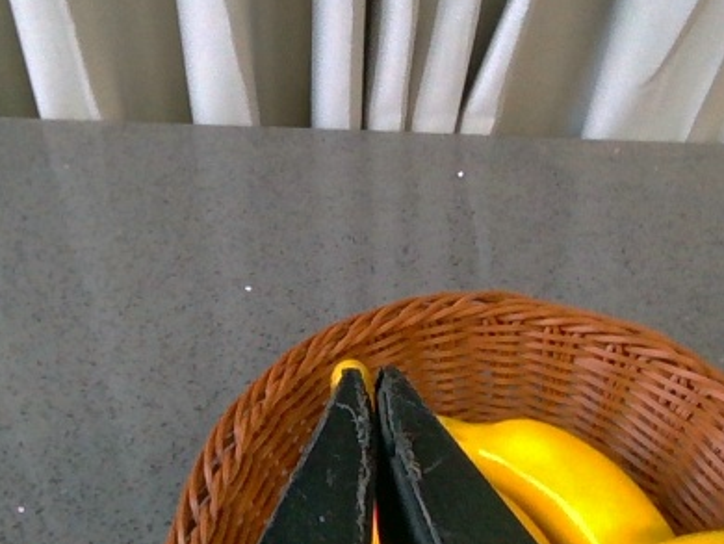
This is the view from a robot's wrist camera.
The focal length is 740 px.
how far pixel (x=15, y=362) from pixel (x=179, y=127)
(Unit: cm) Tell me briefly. roughly 26.9 cm
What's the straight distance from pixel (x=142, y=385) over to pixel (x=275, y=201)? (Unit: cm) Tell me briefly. Roughly 18.1 cm in a straight line.
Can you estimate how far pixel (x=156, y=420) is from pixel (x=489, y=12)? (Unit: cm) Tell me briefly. roughly 36.7 cm
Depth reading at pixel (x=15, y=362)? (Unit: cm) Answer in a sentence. I'd estimate 38.9 cm.
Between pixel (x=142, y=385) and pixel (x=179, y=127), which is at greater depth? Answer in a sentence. The more distant is pixel (x=179, y=127).
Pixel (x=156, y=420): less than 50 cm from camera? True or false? true
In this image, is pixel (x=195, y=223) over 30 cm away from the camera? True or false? true
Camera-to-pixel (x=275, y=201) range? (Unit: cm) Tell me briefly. Depth: 51.6 cm.
